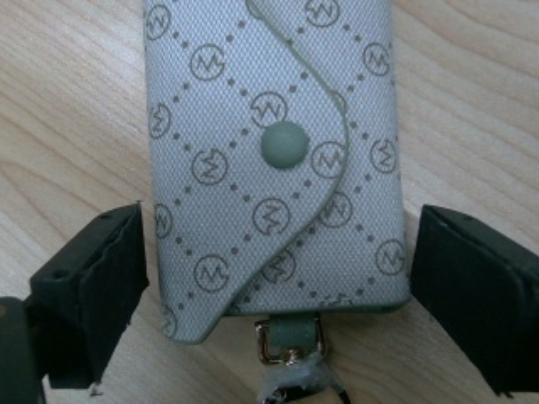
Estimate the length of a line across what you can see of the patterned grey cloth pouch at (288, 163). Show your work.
Physical size: about 5.8 cm
Opposite edges: (154, 172), (396, 156)
Apparent size = sqrt((396 - 154)^2 + (172 - 156)^2) = 243 px
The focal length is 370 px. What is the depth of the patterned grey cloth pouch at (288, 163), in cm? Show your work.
Depth = focal length * physical size / apparent size = 370 * 5.8 / 243 = 8.8 cm
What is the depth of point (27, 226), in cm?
11.1
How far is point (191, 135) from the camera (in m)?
0.08
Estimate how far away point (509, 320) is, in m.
0.06
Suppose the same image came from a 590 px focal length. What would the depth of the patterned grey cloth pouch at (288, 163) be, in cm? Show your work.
Depth = focal length * physical size / apparent size = 590 * 5.8 / 243 = 14.1 cm
